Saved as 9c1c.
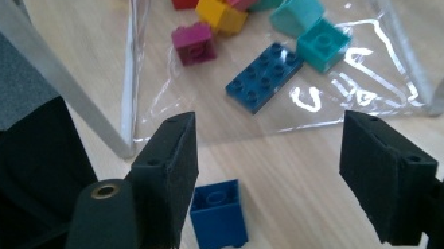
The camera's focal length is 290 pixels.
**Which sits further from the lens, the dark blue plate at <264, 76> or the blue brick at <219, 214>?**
The dark blue plate.

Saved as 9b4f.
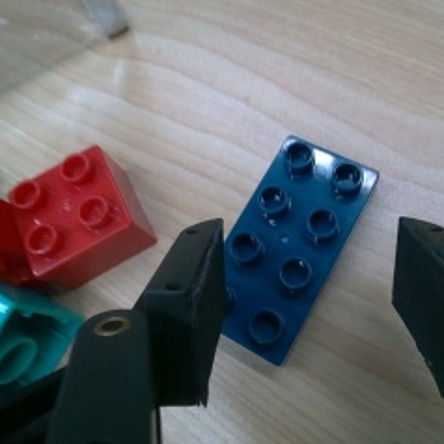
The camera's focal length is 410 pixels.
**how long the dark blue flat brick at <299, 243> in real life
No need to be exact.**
6 centimeters.

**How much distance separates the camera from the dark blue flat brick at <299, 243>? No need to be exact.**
12 centimeters.

